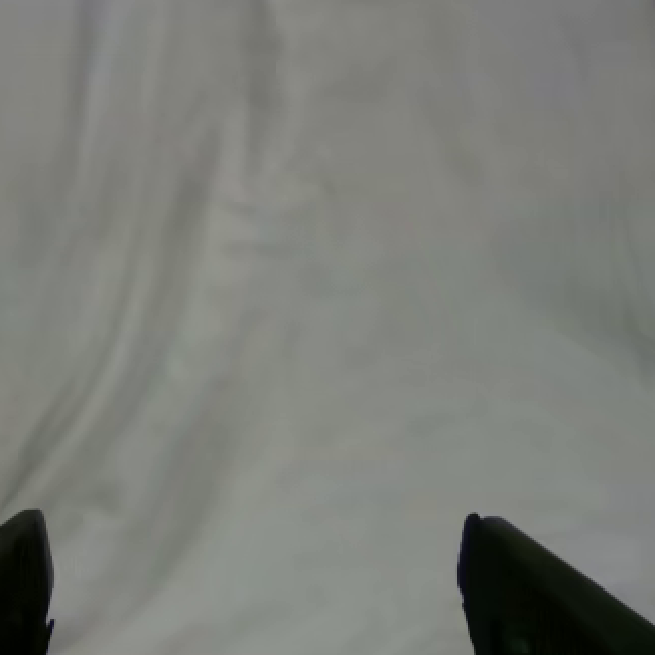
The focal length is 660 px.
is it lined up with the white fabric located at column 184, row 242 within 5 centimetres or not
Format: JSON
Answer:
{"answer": true}
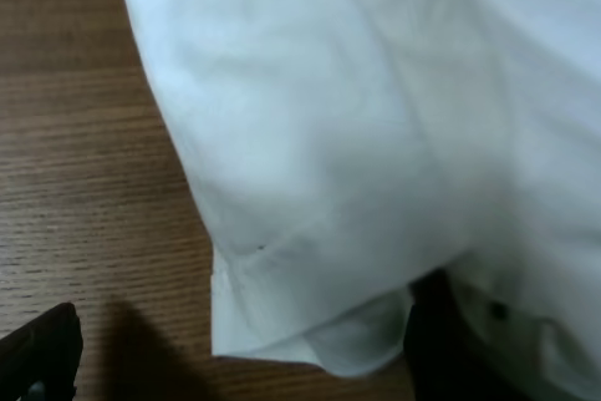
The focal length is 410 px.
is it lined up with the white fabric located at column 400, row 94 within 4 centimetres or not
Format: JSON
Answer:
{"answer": false}
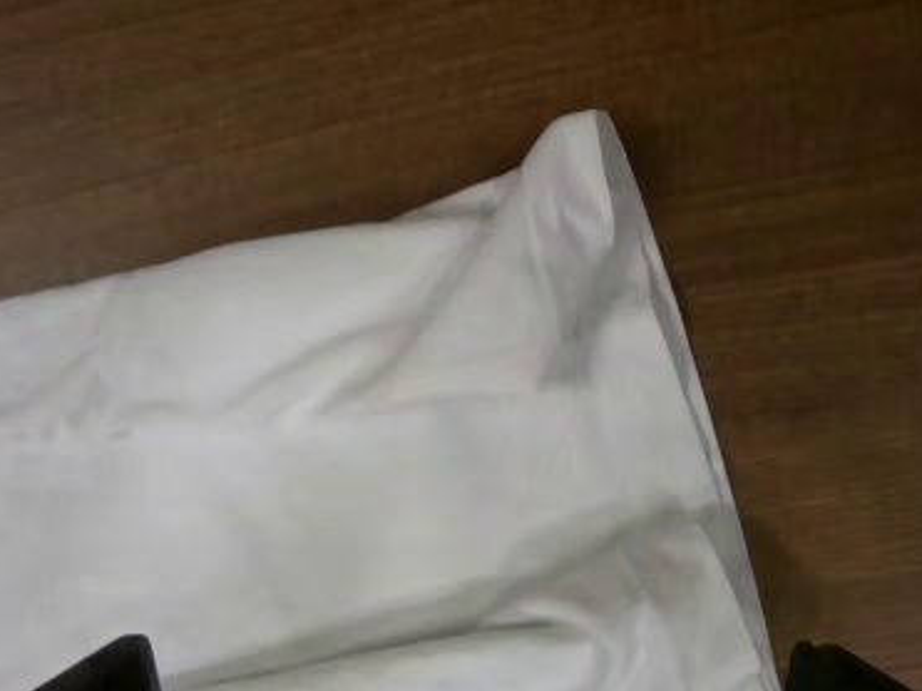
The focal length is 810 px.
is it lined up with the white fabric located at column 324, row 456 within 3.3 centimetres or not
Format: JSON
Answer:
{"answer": false}
